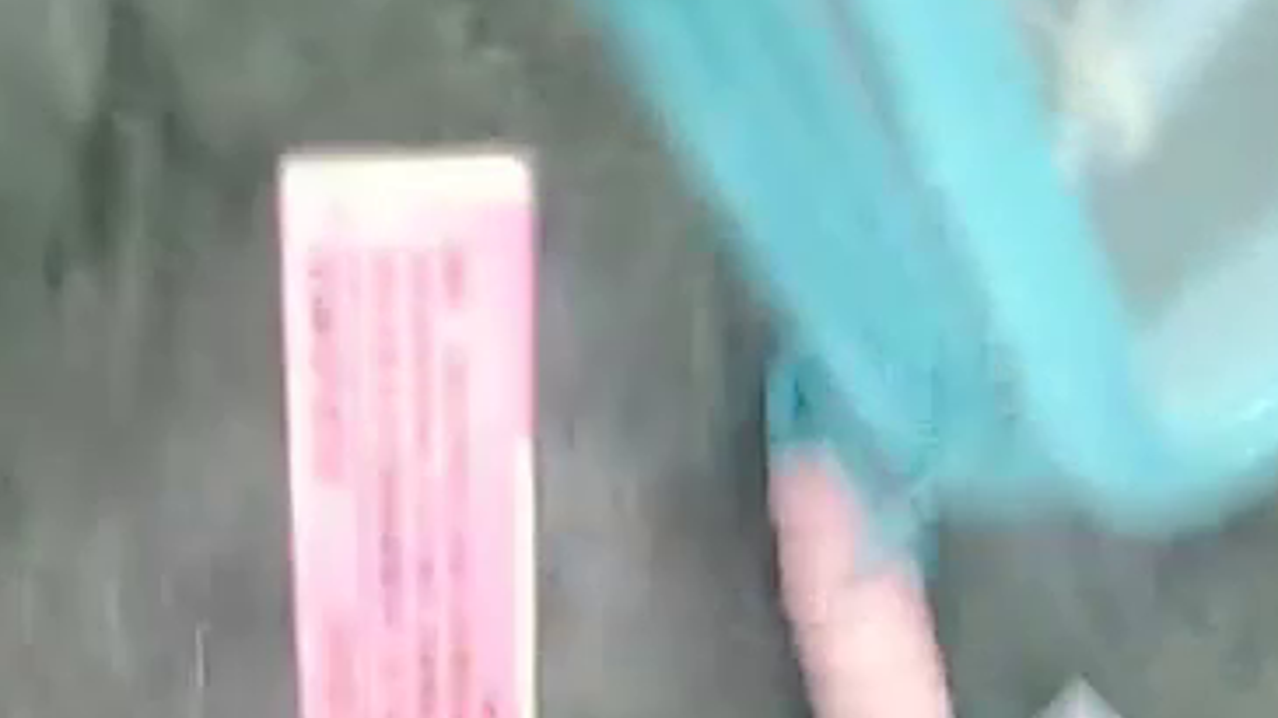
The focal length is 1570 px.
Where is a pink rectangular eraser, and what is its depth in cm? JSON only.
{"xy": [407, 250], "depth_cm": 8.9}
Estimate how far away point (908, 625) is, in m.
0.180
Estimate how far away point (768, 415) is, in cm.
17.4
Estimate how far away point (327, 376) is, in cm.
9.2
